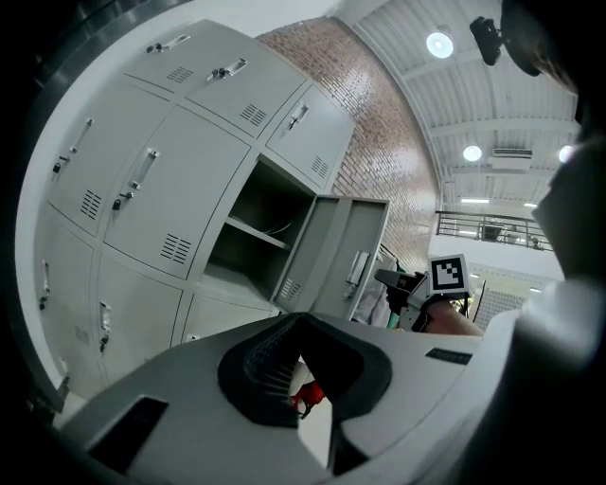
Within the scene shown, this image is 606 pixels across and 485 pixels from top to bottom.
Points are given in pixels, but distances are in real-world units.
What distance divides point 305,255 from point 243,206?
43.3 centimetres

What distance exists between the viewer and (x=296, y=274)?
45.8cm

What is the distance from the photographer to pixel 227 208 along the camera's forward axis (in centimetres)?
35.7

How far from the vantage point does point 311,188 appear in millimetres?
493

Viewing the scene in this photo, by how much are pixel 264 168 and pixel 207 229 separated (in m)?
0.274

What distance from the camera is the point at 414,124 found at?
236.0 centimetres

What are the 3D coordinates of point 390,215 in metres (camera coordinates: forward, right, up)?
(1.741, 1.200, 0.327)

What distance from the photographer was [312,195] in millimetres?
517

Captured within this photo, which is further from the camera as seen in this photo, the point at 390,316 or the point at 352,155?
the point at 352,155

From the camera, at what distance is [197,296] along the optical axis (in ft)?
1.095

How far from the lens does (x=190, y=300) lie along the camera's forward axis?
1.062 feet

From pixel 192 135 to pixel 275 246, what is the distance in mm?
507

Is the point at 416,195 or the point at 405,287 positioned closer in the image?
the point at 405,287

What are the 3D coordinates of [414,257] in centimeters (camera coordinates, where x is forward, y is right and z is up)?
(275.8, 256.2, -40.4)

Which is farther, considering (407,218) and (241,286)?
(407,218)

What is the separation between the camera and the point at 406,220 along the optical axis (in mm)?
2160

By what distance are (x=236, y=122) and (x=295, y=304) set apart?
577 millimetres

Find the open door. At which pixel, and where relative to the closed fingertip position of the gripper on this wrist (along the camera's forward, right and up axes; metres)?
[331,251], offset (0.305, 0.080, 0.018)
